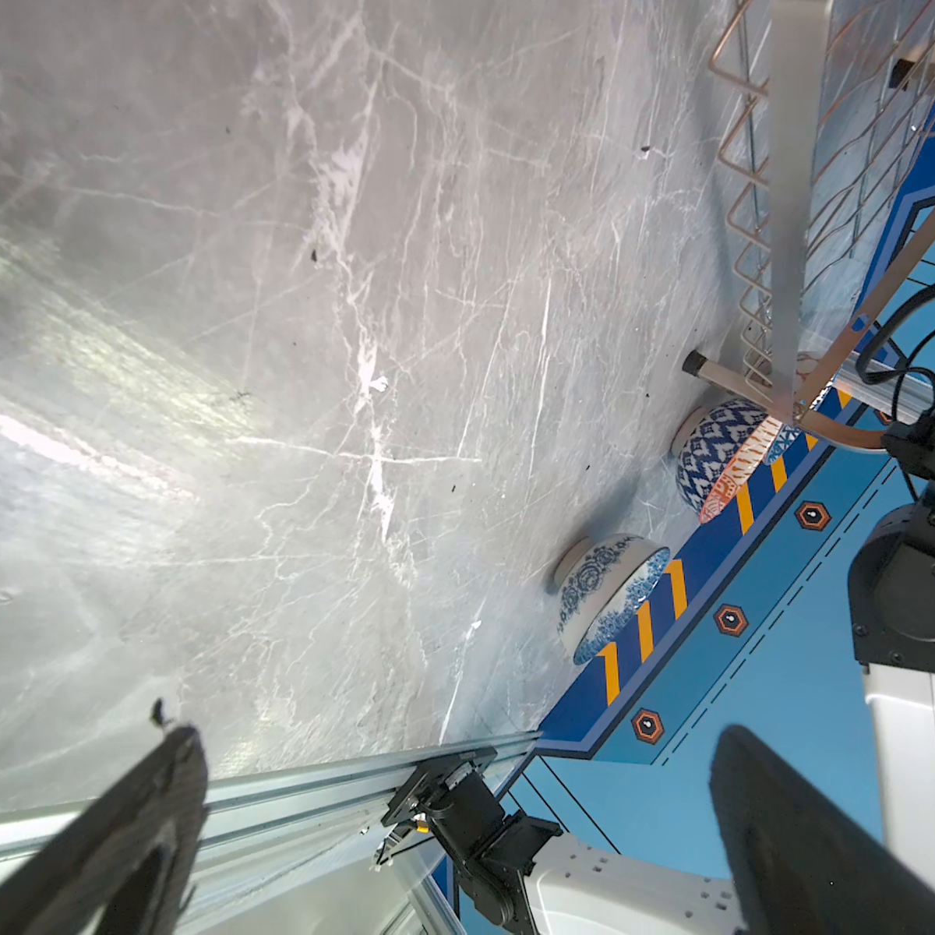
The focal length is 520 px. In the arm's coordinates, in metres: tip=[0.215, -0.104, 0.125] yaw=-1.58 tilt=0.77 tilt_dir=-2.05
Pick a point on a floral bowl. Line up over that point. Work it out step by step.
Floral bowl: at (608, 573)
Spot straight below the gripper: (200, 416)
Gap right in the image: about 0.214 m
Gap up in the image: about -0.238 m
Image right, in the arm's axes = (cos(yaw), sin(yaw)) = (cos(-1.58), sin(-1.58)) = (-0.009, -1.000)
Image up, in the arm's axes = (-sin(yaw), cos(yaw)) = (1.000, -0.009)
Move = gap right * image right + gap up * image up = 0.214 * (-0.009, -1.000) + (-0.238) * (1.000, -0.009) = (-0.240, -0.212) m
Target = tip + move = (0.215, -0.104) + (-0.240, -0.212) = (-0.025, -0.316) m
Length of the move = sqrt((-0.240)^2 + (-0.212)^2) = 0.320 m
Lined up before moving (within 0.02 m)? 0.320 >= 0.02, so no
